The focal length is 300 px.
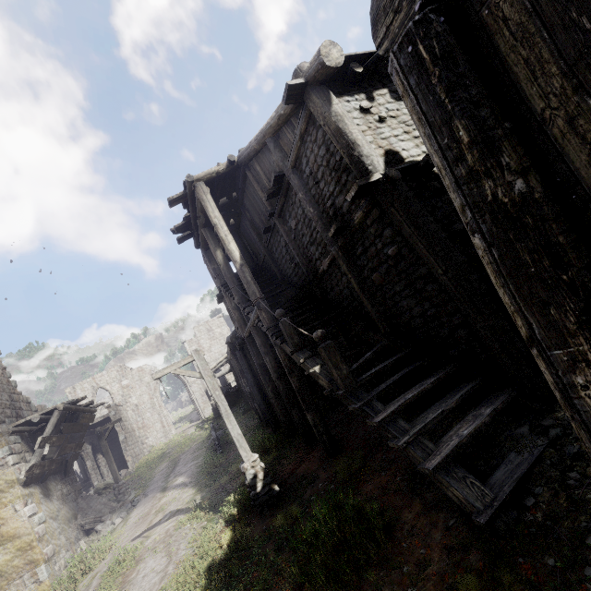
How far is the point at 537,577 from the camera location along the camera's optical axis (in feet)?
9.49

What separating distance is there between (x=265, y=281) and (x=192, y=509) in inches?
364

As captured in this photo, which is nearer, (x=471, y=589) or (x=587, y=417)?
(x=587, y=417)

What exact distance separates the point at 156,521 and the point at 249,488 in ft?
21.1

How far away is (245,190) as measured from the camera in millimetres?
12758

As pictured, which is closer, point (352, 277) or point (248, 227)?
point (352, 277)

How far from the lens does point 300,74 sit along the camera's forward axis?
263 inches

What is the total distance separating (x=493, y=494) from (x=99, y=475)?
1390 inches

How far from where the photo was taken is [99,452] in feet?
99.0

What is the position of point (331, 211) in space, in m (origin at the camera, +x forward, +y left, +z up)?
(7.67, -0.92, 2.17)

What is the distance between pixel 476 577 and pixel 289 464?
309 inches

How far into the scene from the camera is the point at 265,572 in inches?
207

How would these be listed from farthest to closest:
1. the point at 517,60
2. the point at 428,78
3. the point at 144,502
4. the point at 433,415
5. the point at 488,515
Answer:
the point at 144,502, the point at 433,415, the point at 488,515, the point at 428,78, the point at 517,60

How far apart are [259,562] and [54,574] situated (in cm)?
1155

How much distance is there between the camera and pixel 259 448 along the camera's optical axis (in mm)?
13375

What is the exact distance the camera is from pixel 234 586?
559 cm

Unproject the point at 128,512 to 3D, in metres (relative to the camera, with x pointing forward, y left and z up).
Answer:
(15.11, 8.52, -11.07)

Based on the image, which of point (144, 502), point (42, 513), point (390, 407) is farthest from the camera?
point (144, 502)

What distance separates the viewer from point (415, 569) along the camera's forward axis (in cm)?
385

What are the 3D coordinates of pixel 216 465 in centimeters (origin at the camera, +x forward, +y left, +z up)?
(1509, 403, -870)

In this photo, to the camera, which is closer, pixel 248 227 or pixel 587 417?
pixel 587 417

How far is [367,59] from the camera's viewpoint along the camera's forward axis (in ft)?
23.1

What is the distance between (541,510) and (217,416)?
3208 cm
